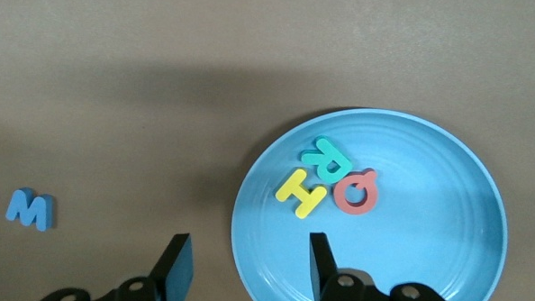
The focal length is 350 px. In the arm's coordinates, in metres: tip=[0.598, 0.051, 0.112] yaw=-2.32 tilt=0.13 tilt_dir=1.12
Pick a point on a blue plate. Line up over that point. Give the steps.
Blue plate: at (434, 231)
Spot straight below the gripper: (274, 177)
Offset right in the image: about 0.122 m
Offset up in the image: about -0.043 m
Image right, in the arm's axes = (cos(yaw), sin(yaw)) = (cos(-2.32), sin(-2.32)) = (-0.681, -0.732)
Image up, in the arm's axes = (-sin(yaw), cos(yaw)) = (0.732, -0.681)
Move = offset right * image right + offset up * image up = 0.122 * (-0.681, -0.732) + (-0.043) * (0.732, -0.681) = (-0.115, -0.060) m
New position = tip + move = (0.598, 0.051) + (-0.115, -0.060) = (0.483, -0.009) m
Length of the move = sqrt((-0.115)^2 + (-0.060)^2) = 0.130 m
Lined up to begin with (within 0.02 m)? 0.130 >= 0.02, so no
